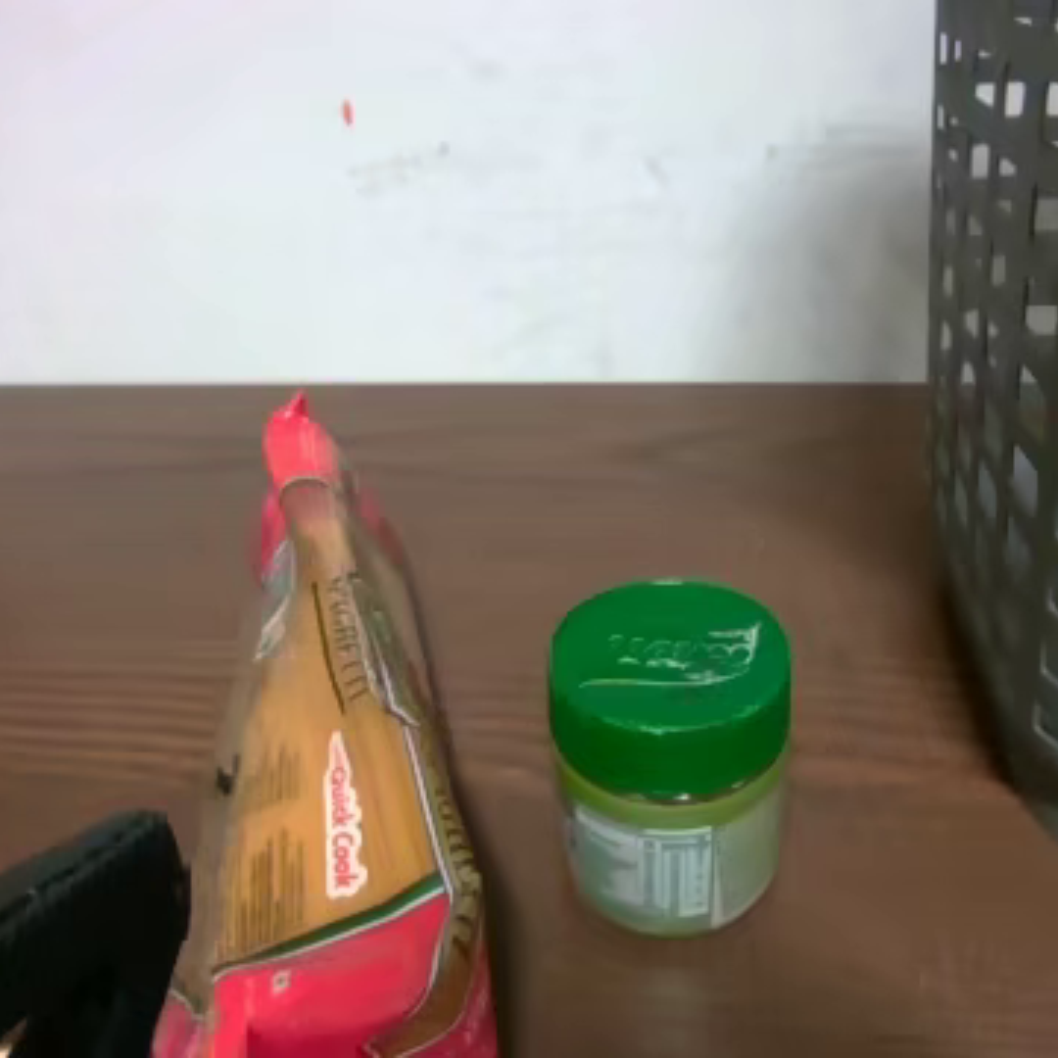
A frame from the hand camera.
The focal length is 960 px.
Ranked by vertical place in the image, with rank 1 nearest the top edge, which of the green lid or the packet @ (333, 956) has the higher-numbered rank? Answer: the packet
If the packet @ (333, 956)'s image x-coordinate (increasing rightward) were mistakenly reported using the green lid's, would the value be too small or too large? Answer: too large
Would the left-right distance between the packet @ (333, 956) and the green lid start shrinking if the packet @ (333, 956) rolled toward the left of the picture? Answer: no
